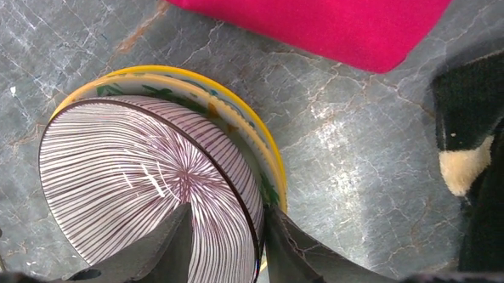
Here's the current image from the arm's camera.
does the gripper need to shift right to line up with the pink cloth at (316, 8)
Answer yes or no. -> yes
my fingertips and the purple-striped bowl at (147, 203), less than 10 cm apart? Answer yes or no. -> yes
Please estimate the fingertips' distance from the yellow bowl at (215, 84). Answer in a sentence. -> Measured at the fingertips, my distance to the yellow bowl at (215, 84) is 6 cm.
